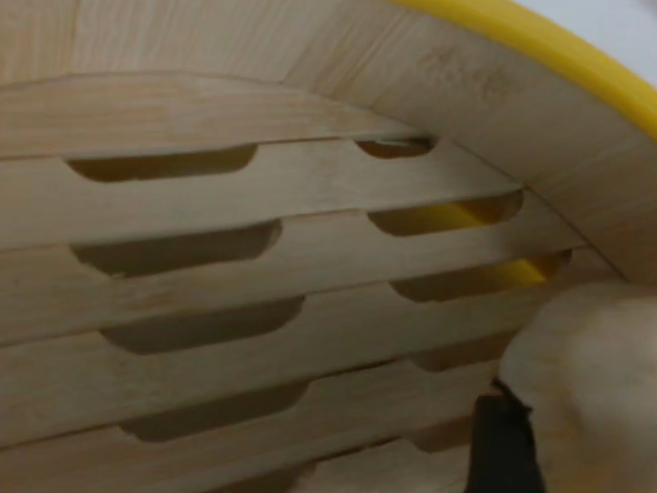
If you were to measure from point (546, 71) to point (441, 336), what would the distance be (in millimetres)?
52

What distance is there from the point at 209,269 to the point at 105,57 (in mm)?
38

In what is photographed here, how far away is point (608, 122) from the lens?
0.14m

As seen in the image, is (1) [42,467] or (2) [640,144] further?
(2) [640,144]

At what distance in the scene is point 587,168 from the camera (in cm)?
14.5

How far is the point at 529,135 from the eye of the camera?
0.14 m

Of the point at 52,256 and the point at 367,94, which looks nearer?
the point at 52,256

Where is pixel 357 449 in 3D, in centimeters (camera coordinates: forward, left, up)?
(13.0, -0.5, -3.5)

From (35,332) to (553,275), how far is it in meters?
0.10

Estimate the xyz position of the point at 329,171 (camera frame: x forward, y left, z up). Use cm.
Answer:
(14.2, 0.0, 1.4)

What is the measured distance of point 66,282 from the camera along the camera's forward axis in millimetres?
120

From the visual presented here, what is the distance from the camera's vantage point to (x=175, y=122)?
133 millimetres

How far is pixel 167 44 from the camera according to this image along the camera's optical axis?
0.422 ft

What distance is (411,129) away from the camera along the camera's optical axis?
0.493 ft

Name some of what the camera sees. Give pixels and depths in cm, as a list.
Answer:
- cream dumpling (602, 387): 12.2 cm

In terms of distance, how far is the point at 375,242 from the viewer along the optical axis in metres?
0.14

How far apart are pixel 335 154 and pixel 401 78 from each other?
0.061 ft
